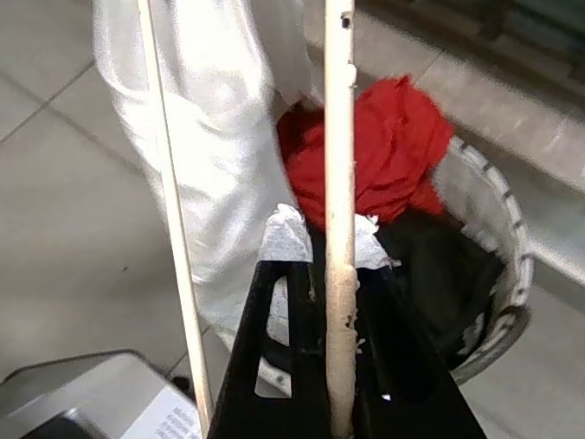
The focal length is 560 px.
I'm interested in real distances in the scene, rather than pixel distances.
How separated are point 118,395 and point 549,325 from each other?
65.2 cm

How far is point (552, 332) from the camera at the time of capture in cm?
87.5

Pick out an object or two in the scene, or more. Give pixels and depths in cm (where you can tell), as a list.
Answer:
- basket [501,219]: 63.4 cm
- wire [338,150]
- crumpled red garment [397,150]: 65.0 cm

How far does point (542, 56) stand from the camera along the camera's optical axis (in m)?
0.737

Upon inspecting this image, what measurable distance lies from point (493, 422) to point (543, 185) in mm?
350

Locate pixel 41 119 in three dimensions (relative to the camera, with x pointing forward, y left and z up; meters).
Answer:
(1.167, 0.531, 0.211)

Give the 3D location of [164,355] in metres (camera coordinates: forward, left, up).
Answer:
(0.894, 0.209, -0.221)

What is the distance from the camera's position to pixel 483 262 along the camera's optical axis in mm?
609

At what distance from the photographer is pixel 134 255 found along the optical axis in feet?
3.266

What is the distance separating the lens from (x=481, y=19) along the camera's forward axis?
78.4cm

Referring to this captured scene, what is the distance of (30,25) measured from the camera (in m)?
1.317

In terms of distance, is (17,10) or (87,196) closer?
(87,196)

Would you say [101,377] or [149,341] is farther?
[149,341]

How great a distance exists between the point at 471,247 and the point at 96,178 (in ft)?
2.456

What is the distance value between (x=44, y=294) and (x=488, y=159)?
2.496 ft

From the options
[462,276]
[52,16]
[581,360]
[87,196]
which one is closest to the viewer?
[462,276]

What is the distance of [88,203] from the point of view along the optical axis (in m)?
1.058

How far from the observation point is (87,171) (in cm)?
109.7
